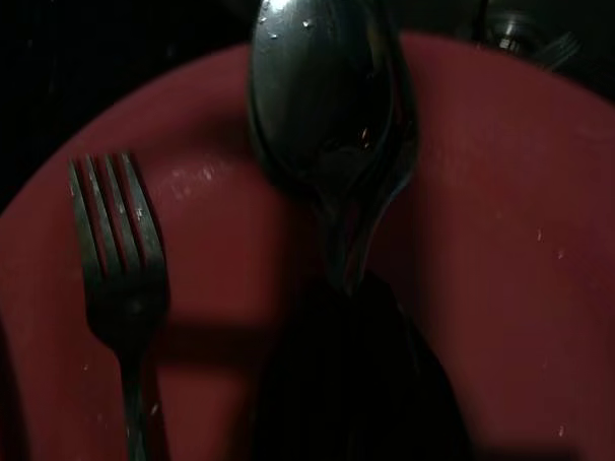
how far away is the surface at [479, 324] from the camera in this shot around 10.3 cm
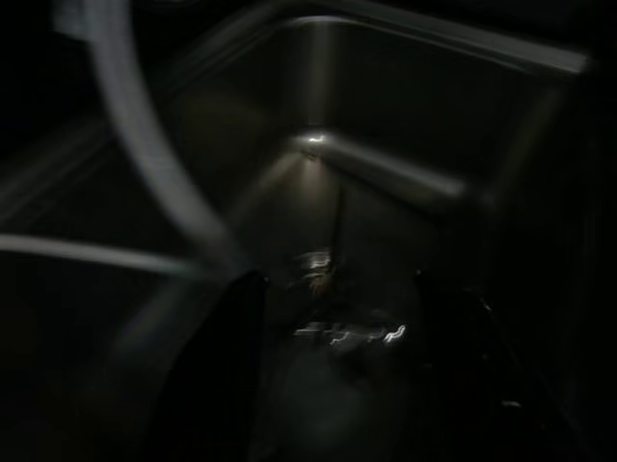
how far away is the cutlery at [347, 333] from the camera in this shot around 40.7 cm
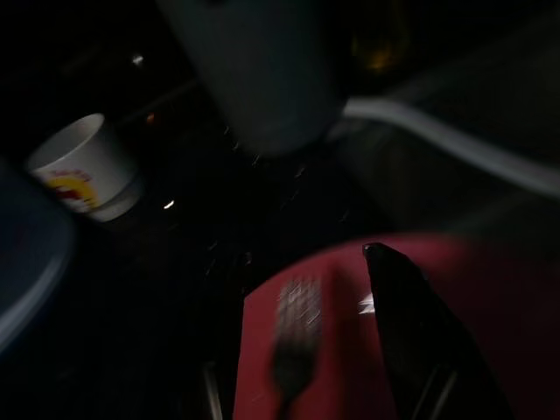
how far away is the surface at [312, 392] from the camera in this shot around 15.9 cm
